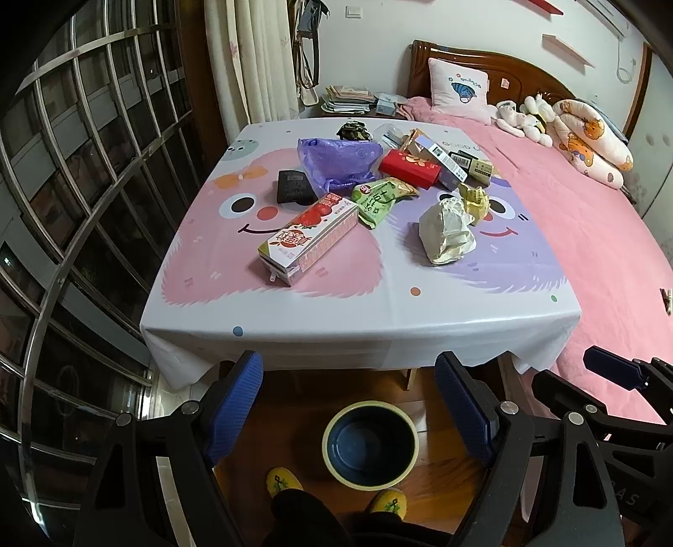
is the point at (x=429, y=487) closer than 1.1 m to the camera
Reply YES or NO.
YES
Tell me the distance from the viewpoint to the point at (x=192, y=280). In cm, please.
About 28.2 cm
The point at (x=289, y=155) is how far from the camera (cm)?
About 46.2 cm
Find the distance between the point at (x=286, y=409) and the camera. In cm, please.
About 78.1 cm
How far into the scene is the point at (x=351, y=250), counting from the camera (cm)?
About 31.2 cm
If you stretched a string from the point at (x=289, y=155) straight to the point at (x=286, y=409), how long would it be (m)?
About 0.742 m
